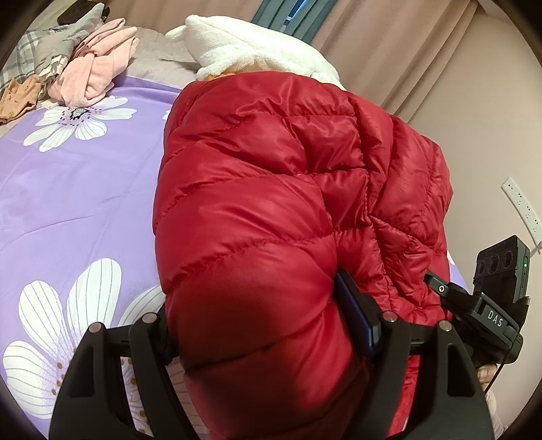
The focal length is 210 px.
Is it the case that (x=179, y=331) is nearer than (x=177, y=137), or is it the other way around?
(x=179, y=331)

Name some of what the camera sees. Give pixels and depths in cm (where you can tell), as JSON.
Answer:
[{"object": "white fleece", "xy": [250, 54]}, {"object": "folded red puffer jacket", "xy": [271, 210], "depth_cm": 8.5}, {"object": "purple flowered bedspread", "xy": [78, 189]}]

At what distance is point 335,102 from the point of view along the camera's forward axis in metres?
0.107

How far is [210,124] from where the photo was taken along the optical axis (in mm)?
98

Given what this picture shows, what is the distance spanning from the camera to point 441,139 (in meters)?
0.982

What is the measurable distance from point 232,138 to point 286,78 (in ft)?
0.175

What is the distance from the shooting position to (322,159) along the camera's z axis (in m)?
0.105

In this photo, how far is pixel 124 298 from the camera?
13.1 cm

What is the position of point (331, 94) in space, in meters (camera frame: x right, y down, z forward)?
(0.038, -0.079, 0.108)

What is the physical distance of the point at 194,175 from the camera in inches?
3.52

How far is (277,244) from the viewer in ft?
0.263

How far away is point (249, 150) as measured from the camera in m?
0.093

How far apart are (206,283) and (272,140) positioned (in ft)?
0.229

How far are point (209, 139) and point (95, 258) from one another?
0.497ft

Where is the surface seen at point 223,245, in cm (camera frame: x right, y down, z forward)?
(-1.8, 0.9, 7.8)

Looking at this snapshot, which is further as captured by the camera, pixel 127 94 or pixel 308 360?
pixel 127 94

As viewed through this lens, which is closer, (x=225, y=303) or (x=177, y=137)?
(x=225, y=303)

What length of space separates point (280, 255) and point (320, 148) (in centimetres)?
6.1
